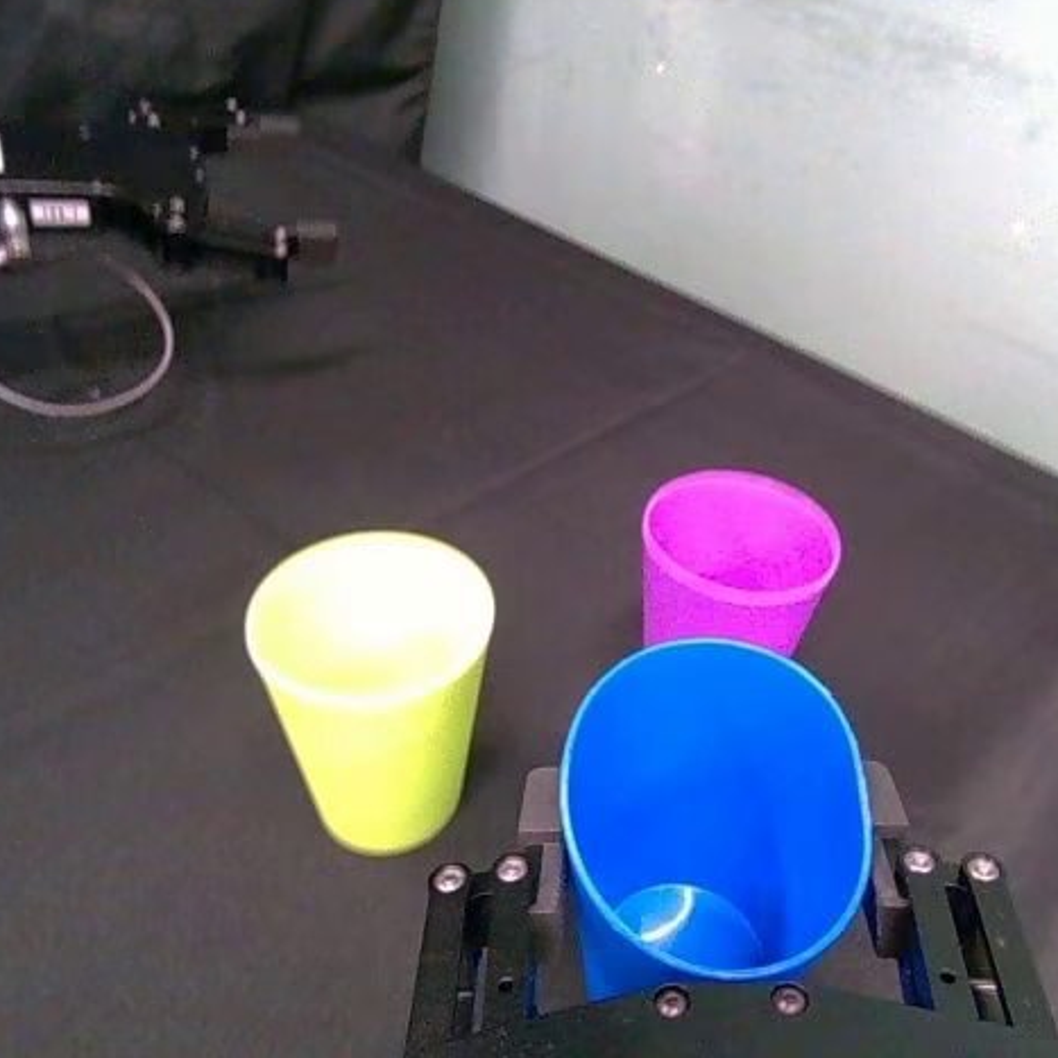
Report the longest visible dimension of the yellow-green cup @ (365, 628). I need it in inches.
3.6 in.
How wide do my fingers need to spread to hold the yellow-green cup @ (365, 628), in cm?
5.7 cm.
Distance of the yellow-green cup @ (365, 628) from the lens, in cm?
26.7 cm.
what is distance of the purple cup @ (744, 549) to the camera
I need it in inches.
12.9 in.
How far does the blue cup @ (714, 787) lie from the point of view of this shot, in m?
0.193 m.
